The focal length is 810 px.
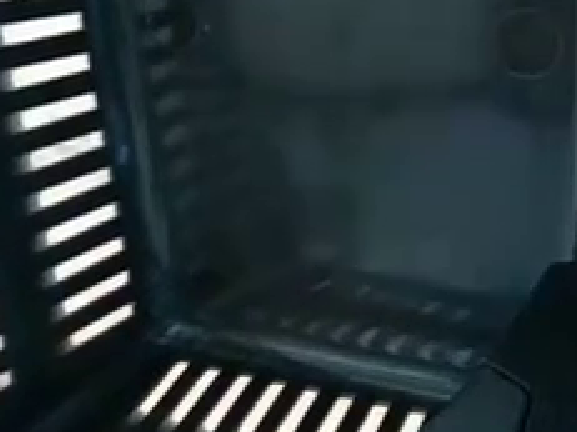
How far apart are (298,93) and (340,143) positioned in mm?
15

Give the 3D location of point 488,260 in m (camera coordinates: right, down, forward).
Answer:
(0.045, 0.010, 0.178)

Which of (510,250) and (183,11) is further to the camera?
(183,11)

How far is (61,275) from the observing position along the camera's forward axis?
0.689 feet

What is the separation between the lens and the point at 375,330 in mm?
198

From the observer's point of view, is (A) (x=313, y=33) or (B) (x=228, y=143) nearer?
(A) (x=313, y=33)

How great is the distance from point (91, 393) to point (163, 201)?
4.9 centimetres

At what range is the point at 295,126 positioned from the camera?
0.639 ft

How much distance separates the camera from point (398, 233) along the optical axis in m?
0.189

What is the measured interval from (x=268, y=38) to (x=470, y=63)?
50mm

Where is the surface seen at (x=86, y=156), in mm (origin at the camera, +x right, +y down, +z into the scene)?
(-47, -15, 212)

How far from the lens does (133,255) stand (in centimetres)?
22.4

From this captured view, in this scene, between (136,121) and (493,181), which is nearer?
(493,181)

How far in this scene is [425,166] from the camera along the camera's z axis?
7.07 inches

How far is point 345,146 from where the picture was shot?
0.621 ft

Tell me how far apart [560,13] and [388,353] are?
90mm

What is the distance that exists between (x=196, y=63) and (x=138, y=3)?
20 millimetres

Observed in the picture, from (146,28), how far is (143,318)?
7.5 cm

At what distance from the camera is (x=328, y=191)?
0.643 feet

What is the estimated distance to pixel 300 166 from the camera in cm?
19.8

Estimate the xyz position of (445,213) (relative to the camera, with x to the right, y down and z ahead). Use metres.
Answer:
(0.036, 0.000, 0.180)
